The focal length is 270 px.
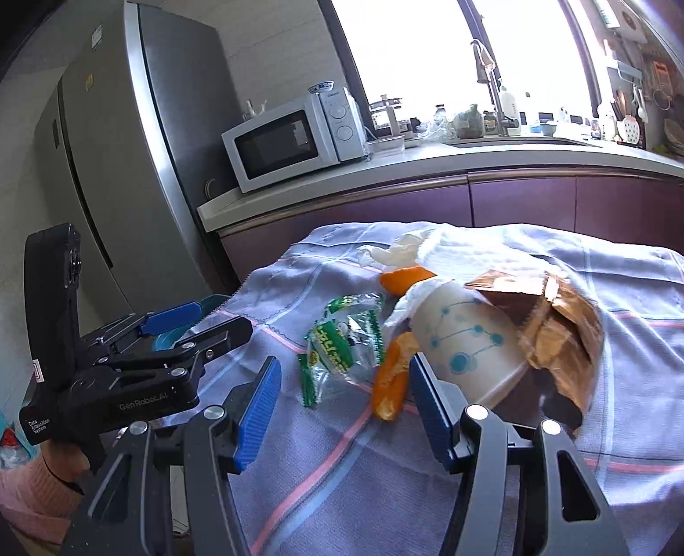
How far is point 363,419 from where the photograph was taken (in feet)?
0.549

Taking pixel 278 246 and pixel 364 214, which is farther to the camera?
pixel 278 246

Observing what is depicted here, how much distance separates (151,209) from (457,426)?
0.862 m

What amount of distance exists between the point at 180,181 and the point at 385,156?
62.5cm

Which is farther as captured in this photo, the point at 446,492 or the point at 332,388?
the point at 332,388

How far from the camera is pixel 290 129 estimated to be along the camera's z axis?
74.7 cm

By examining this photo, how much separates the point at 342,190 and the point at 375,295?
1.397 ft

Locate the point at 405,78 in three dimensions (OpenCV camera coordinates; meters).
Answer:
(0.292, -0.933, 0.980)

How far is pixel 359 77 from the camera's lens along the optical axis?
98.3 centimetres

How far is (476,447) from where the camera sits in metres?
0.058

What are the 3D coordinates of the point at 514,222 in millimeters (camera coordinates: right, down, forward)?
(452, -153, 594)

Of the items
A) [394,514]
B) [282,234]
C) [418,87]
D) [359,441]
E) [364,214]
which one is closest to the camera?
[394,514]

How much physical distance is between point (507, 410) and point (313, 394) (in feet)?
0.460

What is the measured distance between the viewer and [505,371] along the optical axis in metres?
0.116

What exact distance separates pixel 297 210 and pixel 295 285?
38.5cm

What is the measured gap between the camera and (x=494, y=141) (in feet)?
2.813

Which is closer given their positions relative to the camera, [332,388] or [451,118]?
[332,388]

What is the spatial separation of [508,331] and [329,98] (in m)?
0.813

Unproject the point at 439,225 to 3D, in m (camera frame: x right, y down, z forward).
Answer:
(0.147, -0.080, 0.385)

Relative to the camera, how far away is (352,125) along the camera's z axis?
733mm

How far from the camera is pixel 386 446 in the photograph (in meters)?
0.144

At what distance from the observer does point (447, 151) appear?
613 mm

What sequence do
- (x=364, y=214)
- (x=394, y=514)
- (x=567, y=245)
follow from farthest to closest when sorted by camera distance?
(x=364, y=214)
(x=567, y=245)
(x=394, y=514)
